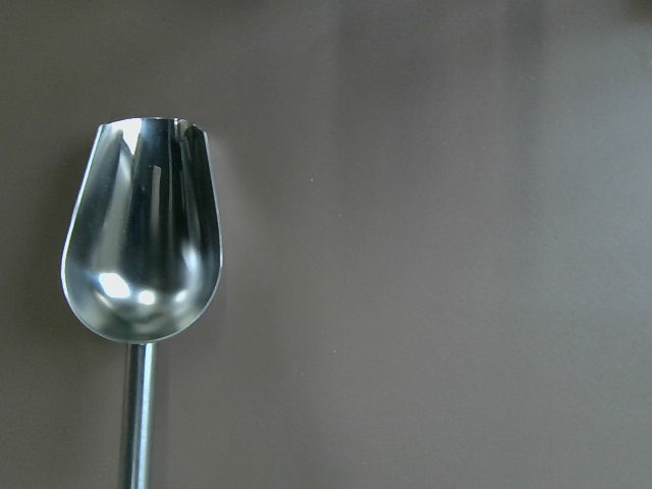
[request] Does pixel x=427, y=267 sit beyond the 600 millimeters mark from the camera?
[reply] No
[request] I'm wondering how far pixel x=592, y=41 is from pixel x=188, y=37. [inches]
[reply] Roughly 10.9 inches
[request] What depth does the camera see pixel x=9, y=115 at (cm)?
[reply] Roughly 32.1 centimeters
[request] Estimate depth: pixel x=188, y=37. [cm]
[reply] Roughly 32.0 centimeters
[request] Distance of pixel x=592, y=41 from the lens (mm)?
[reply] Roughly 324 millimeters
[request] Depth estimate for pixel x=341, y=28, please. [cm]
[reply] Roughly 32.1 centimeters
